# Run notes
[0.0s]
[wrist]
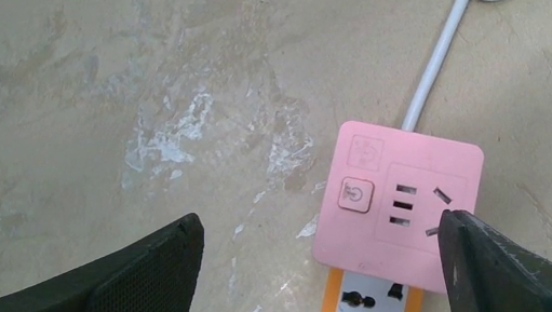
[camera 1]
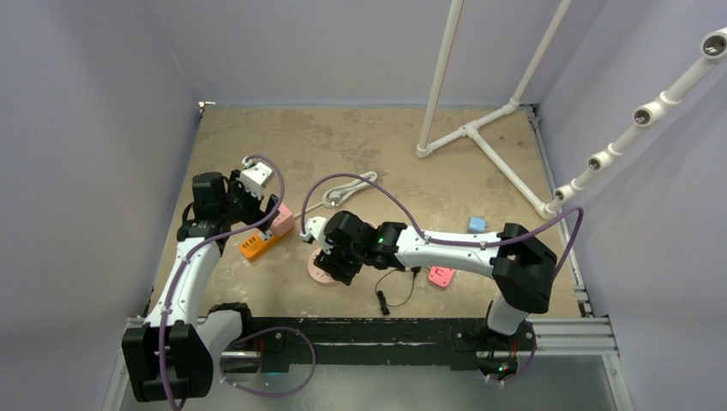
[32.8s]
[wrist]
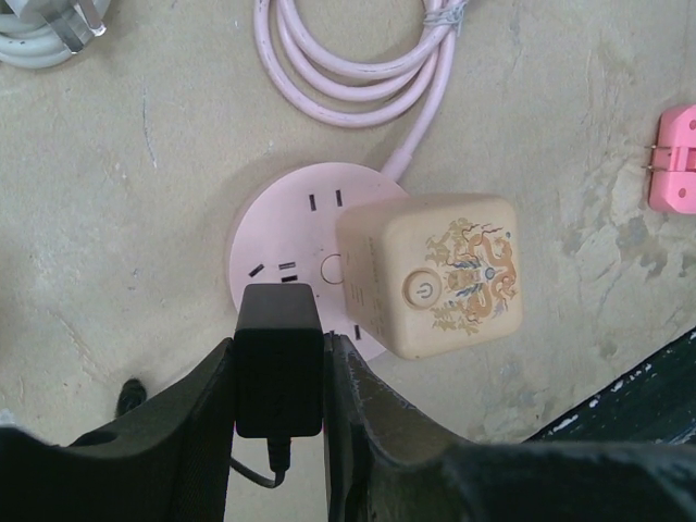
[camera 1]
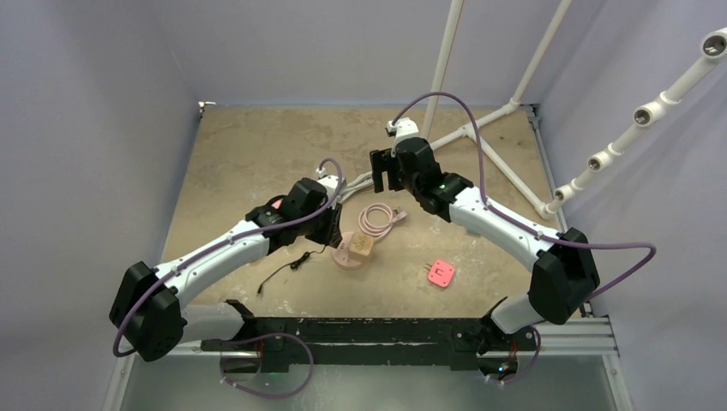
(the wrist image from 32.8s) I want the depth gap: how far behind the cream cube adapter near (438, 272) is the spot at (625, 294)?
14.5 centimeters

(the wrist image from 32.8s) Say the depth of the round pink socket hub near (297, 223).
21.3 centimeters

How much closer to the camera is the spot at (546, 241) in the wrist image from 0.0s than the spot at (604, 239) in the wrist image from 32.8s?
6.5 centimeters

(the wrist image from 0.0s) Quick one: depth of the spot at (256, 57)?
29.6 centimeters

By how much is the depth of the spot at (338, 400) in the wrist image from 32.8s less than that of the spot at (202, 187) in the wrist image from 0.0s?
20.4 centimeters

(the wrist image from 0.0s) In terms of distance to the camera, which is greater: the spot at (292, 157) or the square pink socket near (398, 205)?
the spot at (292, 157)

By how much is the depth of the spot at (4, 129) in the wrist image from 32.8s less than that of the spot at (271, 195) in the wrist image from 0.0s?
8.8 centimeters

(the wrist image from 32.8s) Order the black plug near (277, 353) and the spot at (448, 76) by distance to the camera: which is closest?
the black plug near (277, 353)

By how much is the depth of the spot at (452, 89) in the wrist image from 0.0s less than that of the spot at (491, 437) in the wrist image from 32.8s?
4.1 centimeters

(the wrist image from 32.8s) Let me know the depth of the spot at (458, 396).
29.0 centimeters

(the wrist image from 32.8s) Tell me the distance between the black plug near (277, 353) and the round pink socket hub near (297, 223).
9.6 centimeters

